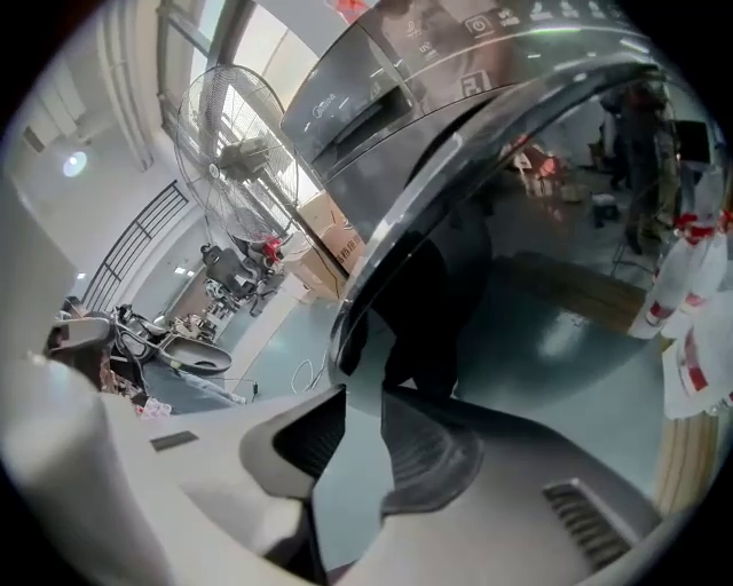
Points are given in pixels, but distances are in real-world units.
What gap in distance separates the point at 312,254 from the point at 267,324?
1.379 metres

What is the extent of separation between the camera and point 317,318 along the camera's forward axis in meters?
1.382

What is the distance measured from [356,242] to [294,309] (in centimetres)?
98.3

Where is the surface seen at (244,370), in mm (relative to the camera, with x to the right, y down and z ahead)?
(-1318, 772, 1568)

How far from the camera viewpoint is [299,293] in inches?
76.57

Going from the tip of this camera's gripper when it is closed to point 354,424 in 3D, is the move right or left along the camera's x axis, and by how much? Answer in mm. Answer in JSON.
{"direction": "left", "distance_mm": 46}

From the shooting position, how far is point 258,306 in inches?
105.95

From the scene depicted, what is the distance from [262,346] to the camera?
165.5cm

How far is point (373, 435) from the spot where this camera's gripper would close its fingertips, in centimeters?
70.0

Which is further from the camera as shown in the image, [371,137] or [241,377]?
[241,377]

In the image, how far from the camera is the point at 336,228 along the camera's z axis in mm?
1153

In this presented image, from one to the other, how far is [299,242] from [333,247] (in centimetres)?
41.2

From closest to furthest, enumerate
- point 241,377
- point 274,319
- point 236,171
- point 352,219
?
point 352,219, point 236,171, point 241,377, point 274,319

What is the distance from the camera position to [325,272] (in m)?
1.155

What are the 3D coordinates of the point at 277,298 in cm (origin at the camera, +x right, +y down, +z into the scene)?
(-127.7, -1.2, 233.3)

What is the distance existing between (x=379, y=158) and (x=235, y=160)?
0.712 meters

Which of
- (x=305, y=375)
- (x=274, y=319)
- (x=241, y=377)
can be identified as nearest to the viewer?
(x=305, y=375)

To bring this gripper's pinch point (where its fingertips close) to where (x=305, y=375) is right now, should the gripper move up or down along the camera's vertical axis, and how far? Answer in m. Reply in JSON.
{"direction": "down", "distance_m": 0.447}

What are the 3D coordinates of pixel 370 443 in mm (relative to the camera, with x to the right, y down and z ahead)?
(16, 582, 577)

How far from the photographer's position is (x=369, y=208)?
259 mm

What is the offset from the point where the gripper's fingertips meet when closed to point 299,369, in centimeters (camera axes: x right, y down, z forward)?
(-45.5, 43.2, 99.9)

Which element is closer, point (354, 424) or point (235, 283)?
point (354, 424)

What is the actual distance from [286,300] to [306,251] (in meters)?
1.197

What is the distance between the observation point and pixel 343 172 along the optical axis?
22.2 cm

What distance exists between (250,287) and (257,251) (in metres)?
0.607

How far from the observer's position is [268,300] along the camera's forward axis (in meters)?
2.525

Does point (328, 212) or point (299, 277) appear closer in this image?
point (328, 212)
